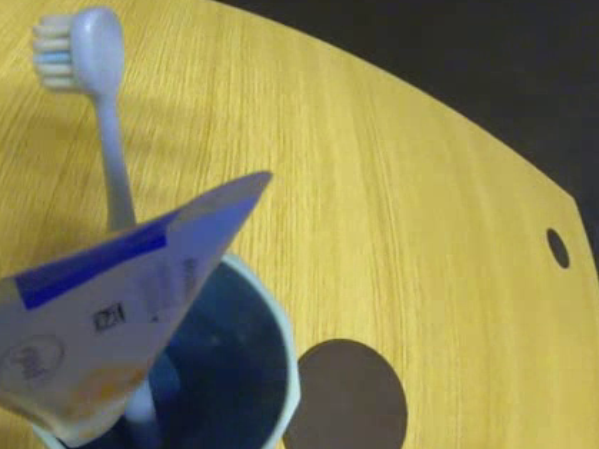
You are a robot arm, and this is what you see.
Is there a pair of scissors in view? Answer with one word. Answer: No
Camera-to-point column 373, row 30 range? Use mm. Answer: 426 mm
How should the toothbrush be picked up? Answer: Grip it gently by the handle and lift it straight up, without touching the bristles.
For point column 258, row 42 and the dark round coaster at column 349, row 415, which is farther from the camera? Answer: point column 258, row 42
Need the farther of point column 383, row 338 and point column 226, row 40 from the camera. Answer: point column 226, row 40
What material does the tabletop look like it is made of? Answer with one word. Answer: Wood
